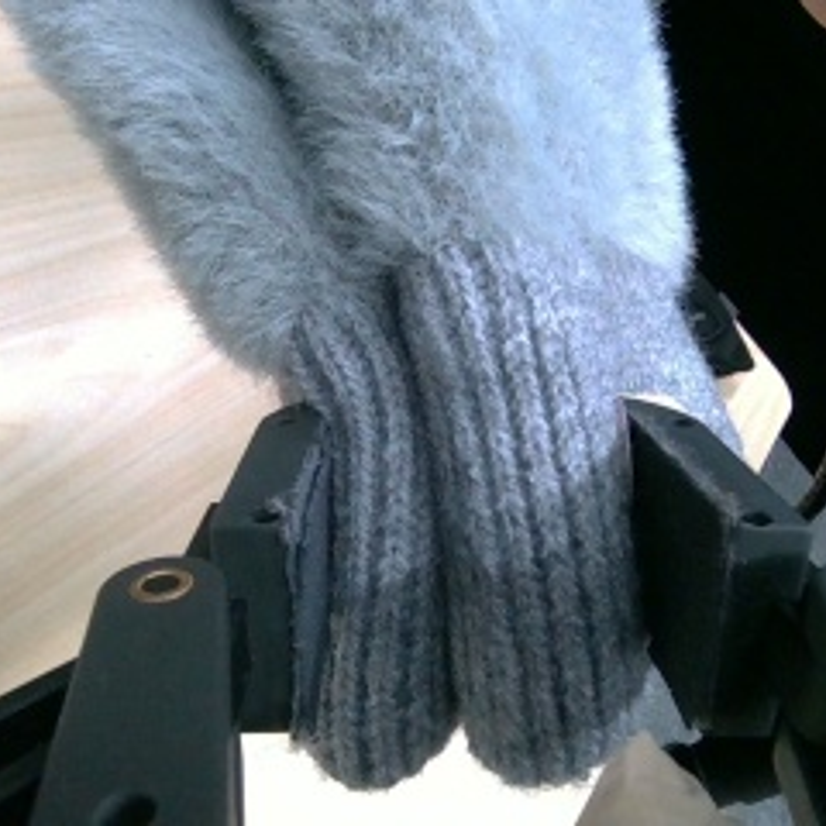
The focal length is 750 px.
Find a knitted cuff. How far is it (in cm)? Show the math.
Pixel: (517, 369)
Edges: (498, 251), (577, 778)
Size in the image = √((577 - 498)² + (778 - 251)²) = 533 px
Real size ≈ 6.4 cm
Distance from the camera = focal length · real size / size in the image = 750 · 6.4 / 533 = 9.0 cm
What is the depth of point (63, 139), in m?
0.303
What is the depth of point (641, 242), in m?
0.111
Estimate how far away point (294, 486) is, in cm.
7.8
